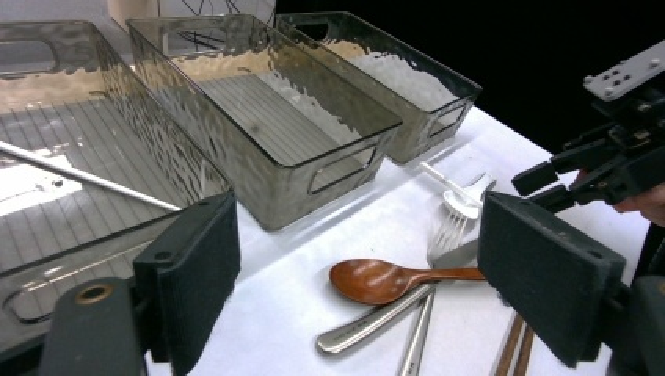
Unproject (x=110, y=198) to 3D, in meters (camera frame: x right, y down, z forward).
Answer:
(-0.178, 0.008, 0.272)

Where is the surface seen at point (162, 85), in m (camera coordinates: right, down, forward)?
(-0.168, -0.102, 0.335)

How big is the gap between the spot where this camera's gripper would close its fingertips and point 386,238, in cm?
21.6

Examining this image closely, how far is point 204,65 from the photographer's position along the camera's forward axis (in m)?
0.430

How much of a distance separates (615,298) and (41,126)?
0.410 m

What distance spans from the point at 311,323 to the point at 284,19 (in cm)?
40.0

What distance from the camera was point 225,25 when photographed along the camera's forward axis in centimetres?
41.6

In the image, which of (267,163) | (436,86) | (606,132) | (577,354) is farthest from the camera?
(436,86)

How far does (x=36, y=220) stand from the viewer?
0.795 feet

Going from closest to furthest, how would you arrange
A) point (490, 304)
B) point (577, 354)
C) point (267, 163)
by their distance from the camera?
1. point (577, 354)
2. point (267, 163)
3. point (490, 304)

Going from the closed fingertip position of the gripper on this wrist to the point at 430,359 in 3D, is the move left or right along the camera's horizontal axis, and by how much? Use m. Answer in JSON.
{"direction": "right", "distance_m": 0.062}

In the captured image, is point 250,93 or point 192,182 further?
point 250,93

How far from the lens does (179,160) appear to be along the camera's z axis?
266 millimetres

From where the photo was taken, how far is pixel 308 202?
29.9 cm

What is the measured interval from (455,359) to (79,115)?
402 mm

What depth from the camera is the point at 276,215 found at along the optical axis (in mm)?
276

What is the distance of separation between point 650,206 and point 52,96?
0.561 meters

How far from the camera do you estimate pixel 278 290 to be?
0.839ft

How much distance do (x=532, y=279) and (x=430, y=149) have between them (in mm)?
392

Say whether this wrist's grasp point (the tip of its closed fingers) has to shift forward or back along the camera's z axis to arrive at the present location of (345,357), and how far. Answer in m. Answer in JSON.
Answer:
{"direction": "forward", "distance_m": 0.120}

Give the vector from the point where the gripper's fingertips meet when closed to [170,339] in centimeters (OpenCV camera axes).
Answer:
(-4.2, 2.3, -4.7)

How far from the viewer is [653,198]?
280mm

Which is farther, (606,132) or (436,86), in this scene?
(436,86)

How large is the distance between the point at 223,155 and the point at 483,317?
0.859 ft

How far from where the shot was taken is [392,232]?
1.079ft

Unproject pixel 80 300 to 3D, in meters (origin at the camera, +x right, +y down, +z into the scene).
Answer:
(-0.045, 0.020, 0.060)

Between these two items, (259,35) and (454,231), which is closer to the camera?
(454,231)
